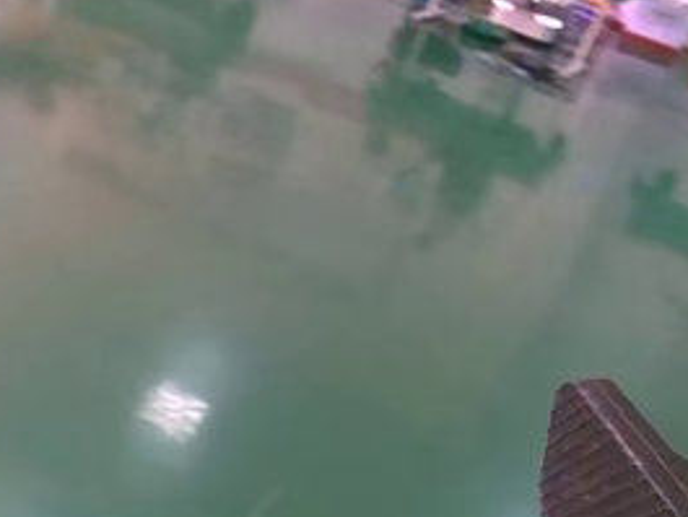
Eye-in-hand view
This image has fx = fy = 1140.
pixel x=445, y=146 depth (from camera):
4.762 metres
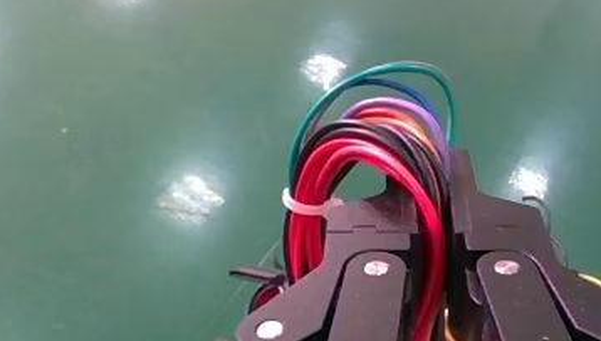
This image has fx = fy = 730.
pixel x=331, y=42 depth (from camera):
2.439 metres
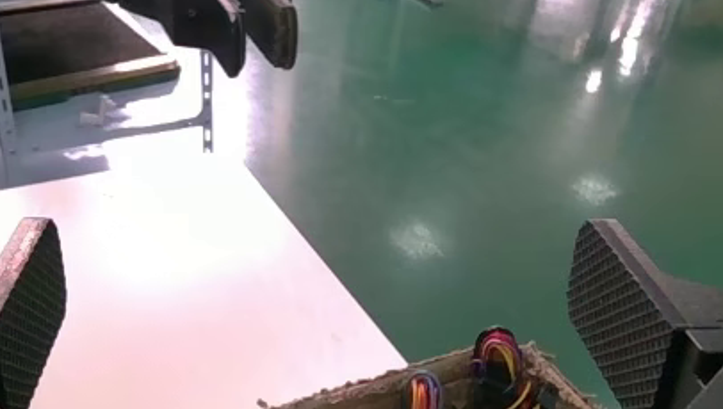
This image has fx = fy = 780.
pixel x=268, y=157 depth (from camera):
2.474 metres
